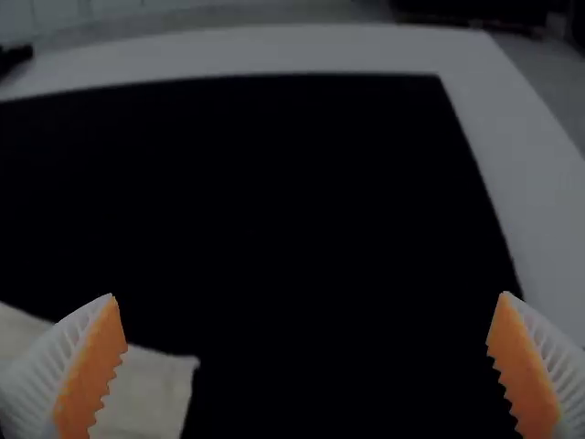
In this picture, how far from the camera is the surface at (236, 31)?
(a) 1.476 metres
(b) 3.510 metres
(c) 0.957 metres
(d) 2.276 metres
(c) 0.957 metres
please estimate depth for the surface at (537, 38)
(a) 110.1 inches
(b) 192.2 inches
(a) 110.1 inches
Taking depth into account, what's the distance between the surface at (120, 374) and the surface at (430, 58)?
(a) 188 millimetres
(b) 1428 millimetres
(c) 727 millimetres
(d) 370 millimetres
(c) 727 millimetres
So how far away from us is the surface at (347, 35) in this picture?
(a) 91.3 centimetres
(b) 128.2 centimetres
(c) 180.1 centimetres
(a) 91.3 centimetres
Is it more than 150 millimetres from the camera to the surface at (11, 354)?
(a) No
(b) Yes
(b) Yes
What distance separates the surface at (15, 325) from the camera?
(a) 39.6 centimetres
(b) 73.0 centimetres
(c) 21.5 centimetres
(a) 39.6 centimetres
